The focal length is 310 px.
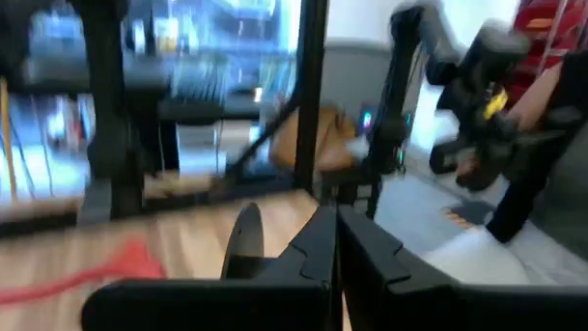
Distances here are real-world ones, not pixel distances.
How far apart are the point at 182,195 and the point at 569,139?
78.7cm

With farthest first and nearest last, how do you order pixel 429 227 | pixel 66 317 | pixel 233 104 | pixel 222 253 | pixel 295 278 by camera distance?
pixel 429 227, pixel 233 104, pixel 222 253, pixel 66 317, pixel 295 278

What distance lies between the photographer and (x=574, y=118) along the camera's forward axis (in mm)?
594

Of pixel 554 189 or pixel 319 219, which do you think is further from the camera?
pixel 554 189

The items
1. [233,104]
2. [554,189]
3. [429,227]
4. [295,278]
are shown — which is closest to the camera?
[295,278]

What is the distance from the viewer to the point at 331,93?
1.513 m

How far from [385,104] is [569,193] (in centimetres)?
42.2

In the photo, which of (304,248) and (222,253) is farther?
(222,253)

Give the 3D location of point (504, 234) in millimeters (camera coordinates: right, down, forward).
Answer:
(496, 164, 721)

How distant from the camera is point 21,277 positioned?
447mm

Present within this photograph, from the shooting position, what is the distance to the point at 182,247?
1.743 ft

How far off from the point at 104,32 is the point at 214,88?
1.986 ft

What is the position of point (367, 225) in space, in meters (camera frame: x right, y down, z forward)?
(0.020, 0.016, 0.085)

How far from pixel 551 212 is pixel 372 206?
38.9 cm

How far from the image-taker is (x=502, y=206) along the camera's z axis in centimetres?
73.1

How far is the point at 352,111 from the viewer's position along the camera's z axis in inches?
57.87

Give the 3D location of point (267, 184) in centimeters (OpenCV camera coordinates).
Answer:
(-6.0, 4.5, 72.4)

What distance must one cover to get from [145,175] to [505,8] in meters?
3.258

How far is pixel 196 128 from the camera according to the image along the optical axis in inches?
37.07

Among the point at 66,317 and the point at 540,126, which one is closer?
the point at 66,317

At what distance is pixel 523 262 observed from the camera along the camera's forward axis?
67.6cm

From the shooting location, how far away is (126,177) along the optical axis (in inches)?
21.40

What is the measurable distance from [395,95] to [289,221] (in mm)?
423
